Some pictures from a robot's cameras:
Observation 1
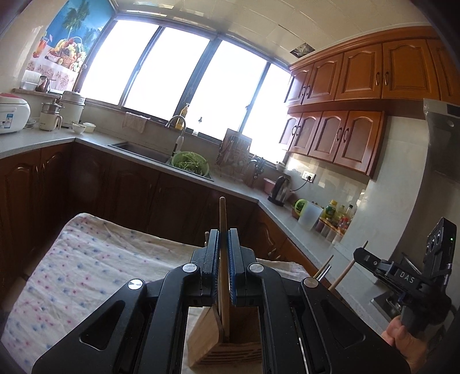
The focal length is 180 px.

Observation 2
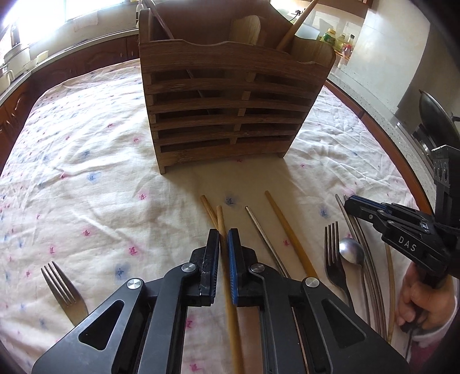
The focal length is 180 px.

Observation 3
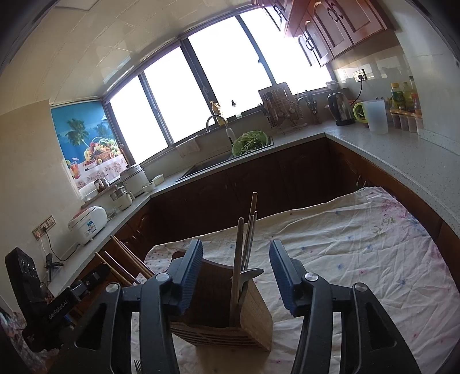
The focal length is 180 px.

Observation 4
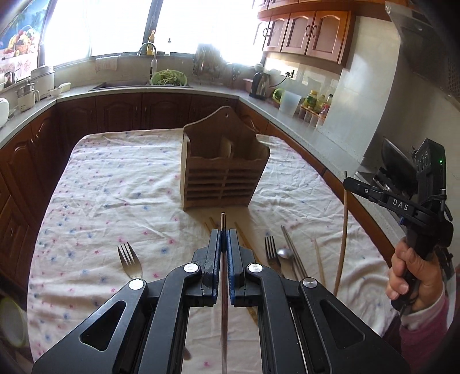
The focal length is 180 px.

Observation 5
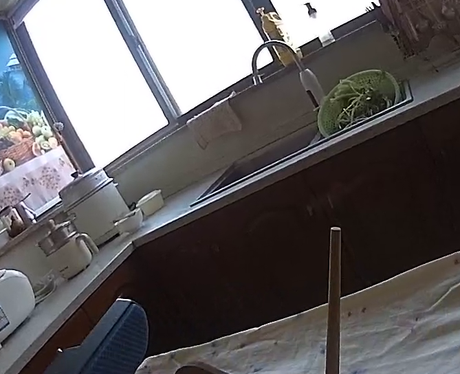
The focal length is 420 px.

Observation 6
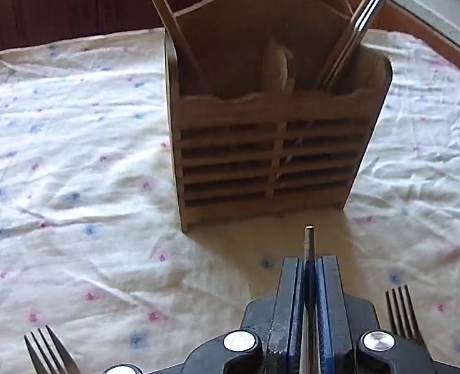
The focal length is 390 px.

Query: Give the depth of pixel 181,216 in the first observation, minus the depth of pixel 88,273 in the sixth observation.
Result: 95.5 cm
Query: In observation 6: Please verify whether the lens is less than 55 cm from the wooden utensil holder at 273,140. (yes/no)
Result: Yes
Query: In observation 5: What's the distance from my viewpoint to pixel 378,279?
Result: 125.9 cm
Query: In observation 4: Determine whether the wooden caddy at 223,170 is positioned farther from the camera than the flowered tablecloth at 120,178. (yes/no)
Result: No
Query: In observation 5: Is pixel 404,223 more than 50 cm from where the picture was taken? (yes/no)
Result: Yes
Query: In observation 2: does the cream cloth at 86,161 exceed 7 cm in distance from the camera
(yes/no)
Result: Yes
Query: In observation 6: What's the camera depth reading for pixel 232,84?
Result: 28.0 cm
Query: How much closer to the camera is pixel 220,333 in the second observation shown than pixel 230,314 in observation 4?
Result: 10.8 cm
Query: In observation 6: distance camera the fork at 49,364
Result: 20.7 cm
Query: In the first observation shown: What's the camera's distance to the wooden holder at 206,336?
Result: 16.5 cm
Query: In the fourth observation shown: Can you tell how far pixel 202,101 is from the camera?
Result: 118.4 cm
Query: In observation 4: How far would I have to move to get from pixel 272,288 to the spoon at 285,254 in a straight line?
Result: 26.7 cm
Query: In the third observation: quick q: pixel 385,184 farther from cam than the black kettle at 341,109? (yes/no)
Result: No
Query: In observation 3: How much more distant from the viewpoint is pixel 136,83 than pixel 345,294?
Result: 156.7 cm
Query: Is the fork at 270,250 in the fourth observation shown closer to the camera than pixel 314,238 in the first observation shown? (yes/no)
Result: Yes
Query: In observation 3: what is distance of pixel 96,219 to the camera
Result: 103.9 cm
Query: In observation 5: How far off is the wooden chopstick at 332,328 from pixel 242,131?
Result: 166.8 cm
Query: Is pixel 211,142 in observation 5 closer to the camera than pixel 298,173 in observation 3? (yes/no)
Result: No
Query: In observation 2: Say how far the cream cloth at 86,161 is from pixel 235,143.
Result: 16.2 cm
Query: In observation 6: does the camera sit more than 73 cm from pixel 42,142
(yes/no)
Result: No
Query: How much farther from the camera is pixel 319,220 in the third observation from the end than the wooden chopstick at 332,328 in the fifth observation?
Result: 21.4 cm
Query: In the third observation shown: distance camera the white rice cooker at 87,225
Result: 95.1 cm
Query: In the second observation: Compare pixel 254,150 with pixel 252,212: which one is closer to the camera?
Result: Pixel 252,212
